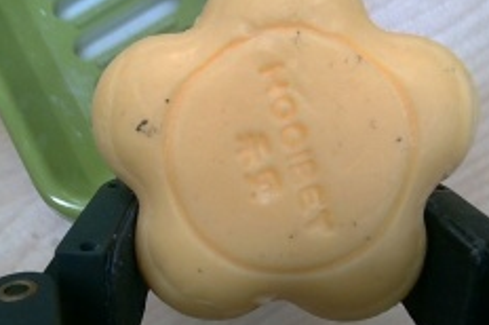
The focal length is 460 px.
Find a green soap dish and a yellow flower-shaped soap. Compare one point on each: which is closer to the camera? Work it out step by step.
Green soap dish: at (51, 7), depth ≈ 16.2 cm
Yellow flower-shaped soap: at (283, 117), depth ≈ 6.4 cm
Compare the depths: 6.4 < 16.2
Closer: yellow flower-shaped soap
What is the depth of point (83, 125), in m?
0.15
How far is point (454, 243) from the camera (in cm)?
7.2
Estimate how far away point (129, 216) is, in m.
0.08
